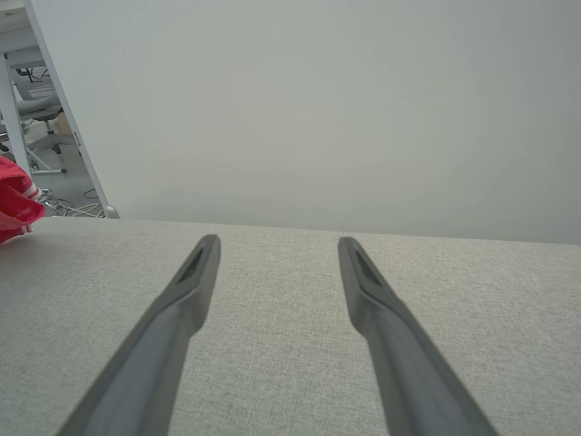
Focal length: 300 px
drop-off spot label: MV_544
I'd like to know the distance between the spot at pixel [236, 231] and the pale wall at pixel [335, 109].

27.8 cm.

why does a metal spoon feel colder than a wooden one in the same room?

metal conducts heat away from your hand faster than wood does.

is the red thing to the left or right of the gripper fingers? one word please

left

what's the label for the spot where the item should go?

the drop-off spot is labelled MV_544.

Guess how far the spot at pixel [521, 29] is from the lens.

40.2 cm.

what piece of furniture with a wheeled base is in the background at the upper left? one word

chair

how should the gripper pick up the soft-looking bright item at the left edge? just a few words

pinch a fold gently

